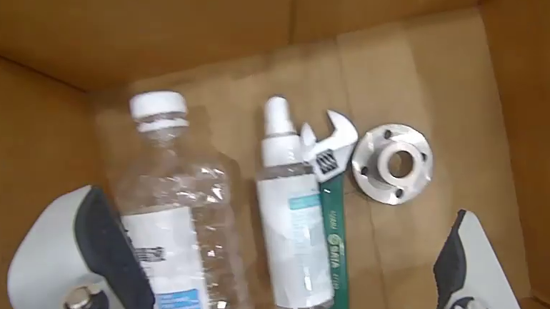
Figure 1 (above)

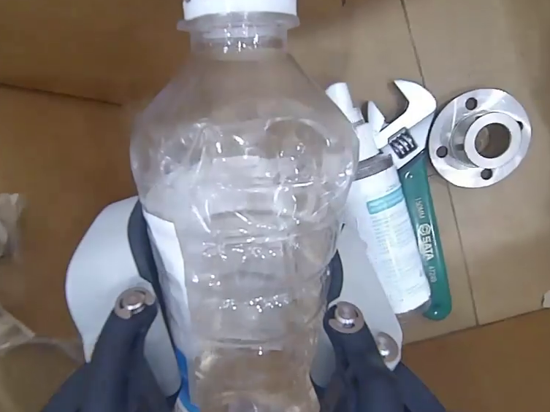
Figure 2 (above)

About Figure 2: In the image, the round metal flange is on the right.
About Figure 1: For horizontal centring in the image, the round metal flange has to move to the left.
